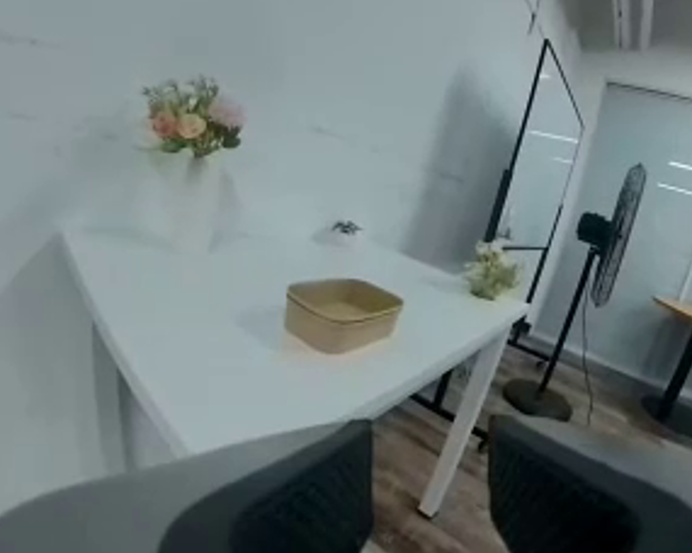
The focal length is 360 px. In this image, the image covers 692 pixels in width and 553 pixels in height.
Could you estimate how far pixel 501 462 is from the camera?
88 mm

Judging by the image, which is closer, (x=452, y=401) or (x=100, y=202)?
(x=100, y=202)

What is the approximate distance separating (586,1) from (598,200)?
1882 mm

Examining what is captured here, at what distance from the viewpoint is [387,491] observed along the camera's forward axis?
3.839ft

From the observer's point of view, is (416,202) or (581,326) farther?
(581,326)

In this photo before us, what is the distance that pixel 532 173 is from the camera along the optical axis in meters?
1.46

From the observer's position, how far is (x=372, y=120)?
3.493 feet

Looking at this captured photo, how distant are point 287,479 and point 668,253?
3334mm

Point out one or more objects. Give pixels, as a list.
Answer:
- tan shallow container (341, 316)

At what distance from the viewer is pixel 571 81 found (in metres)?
2.40

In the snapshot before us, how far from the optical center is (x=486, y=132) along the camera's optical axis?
1.64 m

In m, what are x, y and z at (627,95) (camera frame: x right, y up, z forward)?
(2.352, 1.547, 2.289)

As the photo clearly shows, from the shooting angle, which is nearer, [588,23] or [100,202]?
[100,202]

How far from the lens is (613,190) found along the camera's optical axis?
2.47 meters

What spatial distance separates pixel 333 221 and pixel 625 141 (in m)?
2.82

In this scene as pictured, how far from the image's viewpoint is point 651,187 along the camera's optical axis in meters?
2.25

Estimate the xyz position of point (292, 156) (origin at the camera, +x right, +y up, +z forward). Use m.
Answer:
(-0.143, 0.304, 0.920)

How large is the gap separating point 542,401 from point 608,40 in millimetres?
3141
